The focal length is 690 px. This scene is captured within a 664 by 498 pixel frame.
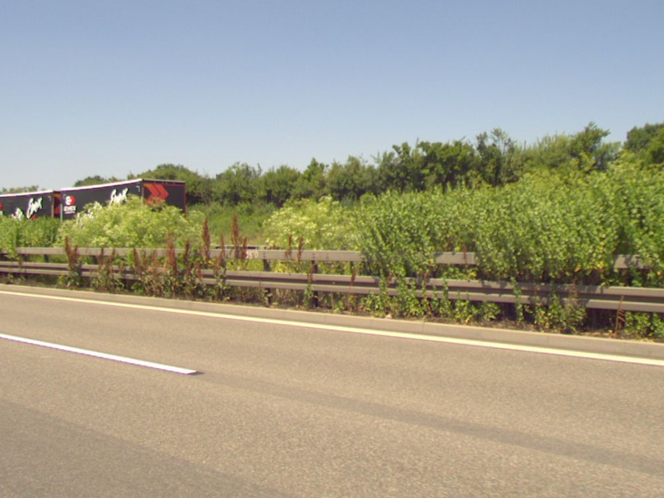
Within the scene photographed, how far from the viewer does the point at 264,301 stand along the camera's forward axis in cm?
1339

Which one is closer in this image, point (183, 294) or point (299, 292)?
point (299, 292)

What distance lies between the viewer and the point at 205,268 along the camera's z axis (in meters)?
14.9

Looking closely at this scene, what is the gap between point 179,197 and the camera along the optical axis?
104 feet

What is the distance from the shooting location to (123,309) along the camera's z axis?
1453cm

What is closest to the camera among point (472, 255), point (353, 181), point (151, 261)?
point (472, 255)

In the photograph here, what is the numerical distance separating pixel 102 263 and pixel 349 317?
7.92 metres

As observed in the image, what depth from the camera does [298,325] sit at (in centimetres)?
1181

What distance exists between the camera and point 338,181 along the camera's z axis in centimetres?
4620

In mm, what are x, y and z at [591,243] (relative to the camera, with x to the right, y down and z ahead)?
(3514, -73, 9314)

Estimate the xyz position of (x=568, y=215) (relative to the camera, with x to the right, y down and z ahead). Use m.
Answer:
(3.30, -0.46, 9.63)

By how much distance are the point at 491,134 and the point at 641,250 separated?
30.6 metres

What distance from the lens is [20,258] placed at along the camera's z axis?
2119 centimetres

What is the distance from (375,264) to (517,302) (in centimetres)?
277

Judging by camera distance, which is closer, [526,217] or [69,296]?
[526,217]

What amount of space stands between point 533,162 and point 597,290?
2859cm

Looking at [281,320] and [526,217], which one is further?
[281,320]

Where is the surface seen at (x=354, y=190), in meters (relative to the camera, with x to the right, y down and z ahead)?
(1.47, -3.84, 45.63)

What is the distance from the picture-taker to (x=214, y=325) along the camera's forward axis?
470 inches

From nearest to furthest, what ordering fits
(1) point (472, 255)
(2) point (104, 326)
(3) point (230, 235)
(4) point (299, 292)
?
(1) point (472, 255), (2) point (104, 326), (4) point (299, 292), (3) point (230, 235)

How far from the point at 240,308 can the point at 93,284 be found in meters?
7.93

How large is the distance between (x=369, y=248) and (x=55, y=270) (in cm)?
1091

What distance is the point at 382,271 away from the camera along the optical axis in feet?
38.0
